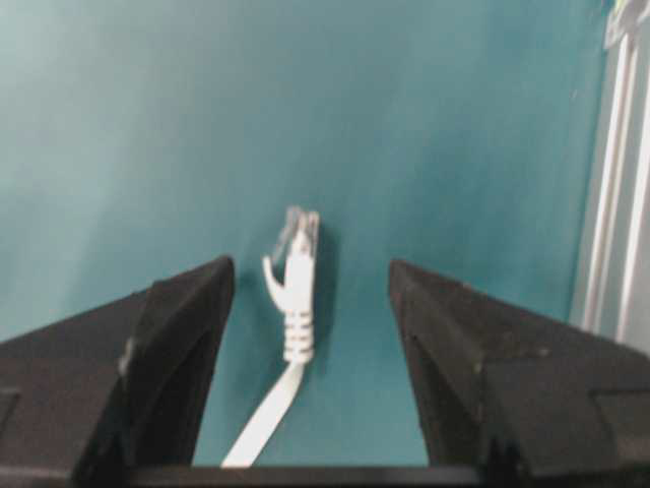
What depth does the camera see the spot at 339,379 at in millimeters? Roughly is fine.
178 mm
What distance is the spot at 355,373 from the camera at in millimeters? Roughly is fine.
178 mm
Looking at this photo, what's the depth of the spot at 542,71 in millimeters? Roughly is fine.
183 mm
